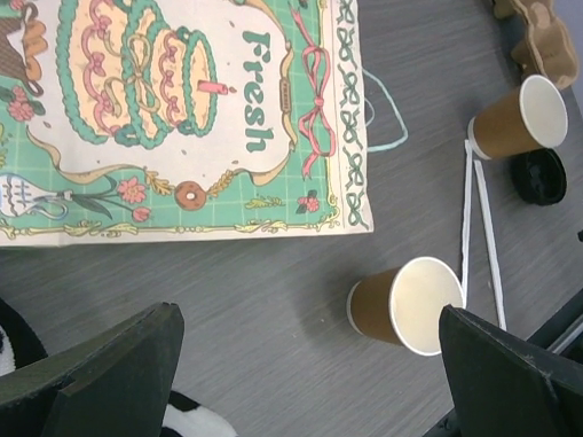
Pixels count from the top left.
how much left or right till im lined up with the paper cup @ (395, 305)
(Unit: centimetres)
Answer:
7.0 centimetres right.
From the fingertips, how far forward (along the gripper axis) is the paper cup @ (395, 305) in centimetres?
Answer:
13.4 centimetres.
